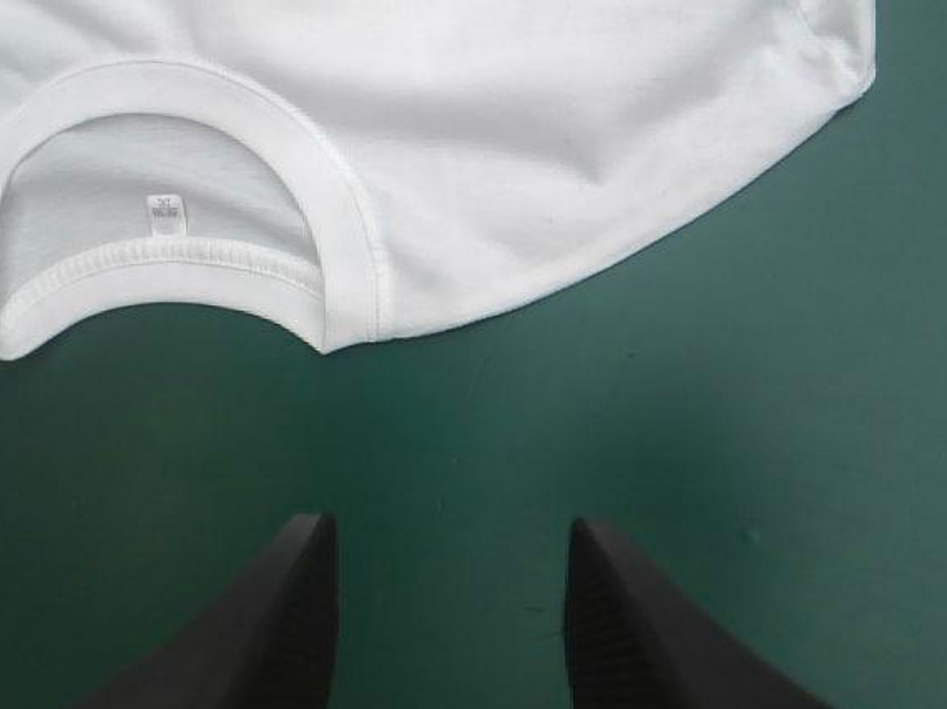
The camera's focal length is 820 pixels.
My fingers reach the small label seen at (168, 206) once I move 11.1 cm to the left, 1.4 cm up and 22.6 cm forward.
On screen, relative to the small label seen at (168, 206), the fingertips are lower.
